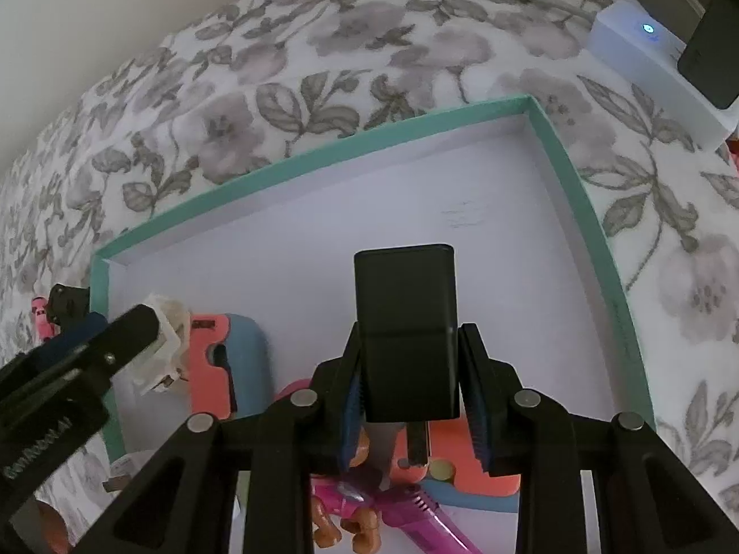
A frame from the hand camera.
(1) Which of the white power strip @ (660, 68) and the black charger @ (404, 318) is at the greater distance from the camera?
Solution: white power strip
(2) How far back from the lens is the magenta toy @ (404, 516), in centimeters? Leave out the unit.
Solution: 10.3
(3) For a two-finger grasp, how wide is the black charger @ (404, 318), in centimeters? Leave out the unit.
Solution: 2.7
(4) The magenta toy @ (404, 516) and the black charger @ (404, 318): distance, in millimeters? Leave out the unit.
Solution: 85
